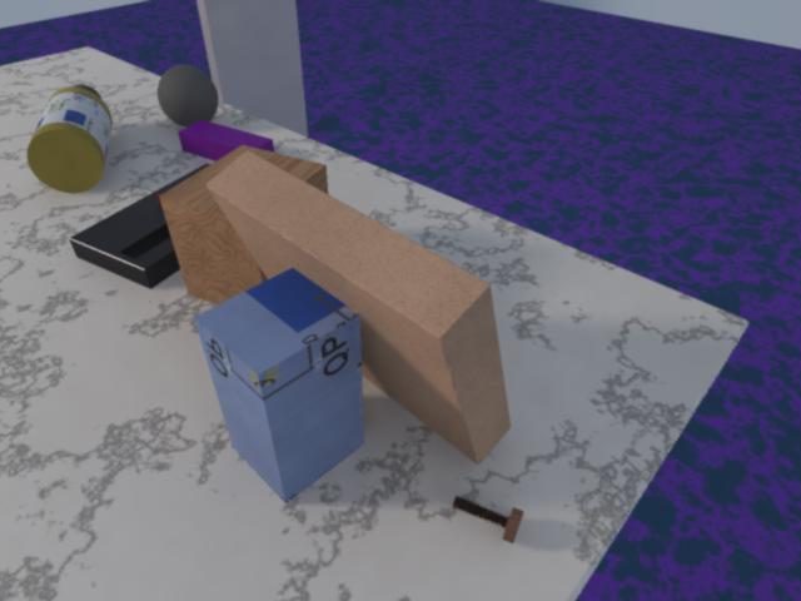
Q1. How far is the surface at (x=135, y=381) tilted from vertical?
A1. 90 degrees.

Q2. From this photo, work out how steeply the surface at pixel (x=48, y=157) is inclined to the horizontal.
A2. 90 degrees.

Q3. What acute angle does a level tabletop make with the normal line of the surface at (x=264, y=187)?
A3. 70 degrees.

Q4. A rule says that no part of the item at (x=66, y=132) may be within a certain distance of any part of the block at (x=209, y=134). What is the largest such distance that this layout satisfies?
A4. 0.058 metres.

